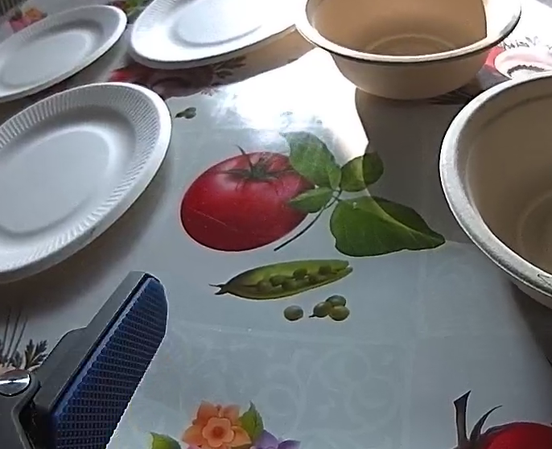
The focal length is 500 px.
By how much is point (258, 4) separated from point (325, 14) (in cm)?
12.3

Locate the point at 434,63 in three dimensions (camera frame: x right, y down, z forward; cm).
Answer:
(7.4, -7.6, 21.6)

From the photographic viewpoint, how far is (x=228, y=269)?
220 mm

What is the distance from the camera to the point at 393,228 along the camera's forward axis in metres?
0.215

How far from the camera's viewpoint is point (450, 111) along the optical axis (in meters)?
0.258

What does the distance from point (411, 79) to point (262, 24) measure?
0.565 ft

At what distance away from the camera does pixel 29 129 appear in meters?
0.332

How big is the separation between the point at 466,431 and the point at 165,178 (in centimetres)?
19.8

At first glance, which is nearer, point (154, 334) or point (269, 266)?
point (154, 334)

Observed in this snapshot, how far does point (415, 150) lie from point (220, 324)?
0.426 ft

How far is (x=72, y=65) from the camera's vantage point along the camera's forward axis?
1.310 ft

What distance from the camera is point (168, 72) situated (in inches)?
13.84

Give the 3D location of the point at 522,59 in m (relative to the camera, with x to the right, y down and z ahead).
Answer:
(0.159, -0.104, 0.277)

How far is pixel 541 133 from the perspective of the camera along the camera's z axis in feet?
0.642

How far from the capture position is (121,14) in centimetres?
42.7

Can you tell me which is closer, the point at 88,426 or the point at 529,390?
the point at 88,426

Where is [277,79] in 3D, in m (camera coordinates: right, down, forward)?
(0.000, -0.095, 0.316)

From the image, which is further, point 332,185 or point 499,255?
point 332,185

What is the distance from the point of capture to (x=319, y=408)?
16.8 centimetres

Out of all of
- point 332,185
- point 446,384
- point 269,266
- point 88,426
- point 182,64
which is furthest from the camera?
point 182,64

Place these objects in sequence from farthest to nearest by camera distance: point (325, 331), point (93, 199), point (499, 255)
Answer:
point (93, 199), point (325, 331), point (499, 255)

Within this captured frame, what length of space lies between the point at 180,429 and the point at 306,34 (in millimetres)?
200
